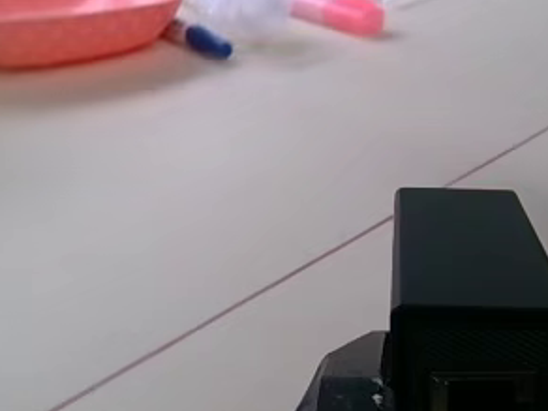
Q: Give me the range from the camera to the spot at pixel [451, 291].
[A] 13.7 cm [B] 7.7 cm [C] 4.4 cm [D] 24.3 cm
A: [B] 7.7 cm
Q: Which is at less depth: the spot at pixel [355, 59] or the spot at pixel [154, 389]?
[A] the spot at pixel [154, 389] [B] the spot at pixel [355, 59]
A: [A] the spot at pixel [154, 389]
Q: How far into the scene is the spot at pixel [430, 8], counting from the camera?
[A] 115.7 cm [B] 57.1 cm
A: [B] 57.1 cm
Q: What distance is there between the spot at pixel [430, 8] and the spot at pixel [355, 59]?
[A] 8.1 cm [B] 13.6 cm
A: [B] 13.6 cm
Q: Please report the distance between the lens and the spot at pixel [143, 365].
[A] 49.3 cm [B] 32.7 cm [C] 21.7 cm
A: [C] 21.7 cm
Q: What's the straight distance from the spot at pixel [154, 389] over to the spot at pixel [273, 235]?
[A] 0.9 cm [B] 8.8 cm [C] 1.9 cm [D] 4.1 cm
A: [B] 8.8 cm
